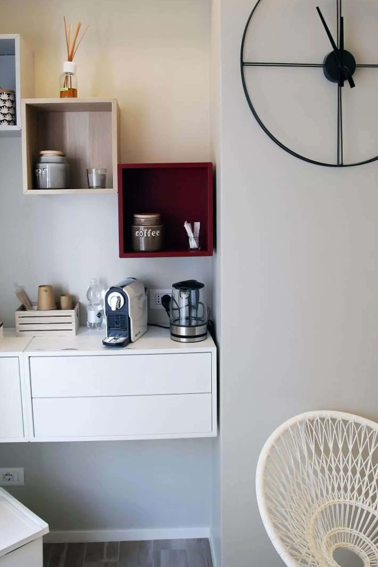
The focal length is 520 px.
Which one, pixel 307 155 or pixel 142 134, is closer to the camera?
pixel 307 155

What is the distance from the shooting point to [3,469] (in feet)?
7.60

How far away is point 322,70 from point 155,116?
0.71 meters

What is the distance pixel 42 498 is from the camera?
2354mm

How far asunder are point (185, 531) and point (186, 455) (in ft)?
1.15

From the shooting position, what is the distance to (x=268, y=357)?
1.91m

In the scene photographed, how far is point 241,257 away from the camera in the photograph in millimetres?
1841

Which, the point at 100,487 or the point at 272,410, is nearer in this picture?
the point at 272,410

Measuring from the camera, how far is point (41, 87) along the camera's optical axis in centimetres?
210

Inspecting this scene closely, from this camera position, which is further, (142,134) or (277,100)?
(142,134)

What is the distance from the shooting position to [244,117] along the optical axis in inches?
69.5

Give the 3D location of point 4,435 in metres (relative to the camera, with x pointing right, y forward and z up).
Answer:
(-0.69, 1.96, -0.56)

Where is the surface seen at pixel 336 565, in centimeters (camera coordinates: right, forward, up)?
(45, 167, -86)

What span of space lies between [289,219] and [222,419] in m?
0.77

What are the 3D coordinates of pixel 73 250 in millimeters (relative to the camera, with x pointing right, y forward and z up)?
(-494, 2204, 143)

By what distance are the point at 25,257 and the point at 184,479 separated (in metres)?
1.20

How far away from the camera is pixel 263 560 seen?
2060mm

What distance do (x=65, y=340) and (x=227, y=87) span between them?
44.8 inches

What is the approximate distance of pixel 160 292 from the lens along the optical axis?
2245 mm

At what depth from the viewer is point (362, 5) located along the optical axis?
1749 mm

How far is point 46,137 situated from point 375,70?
4.23ft
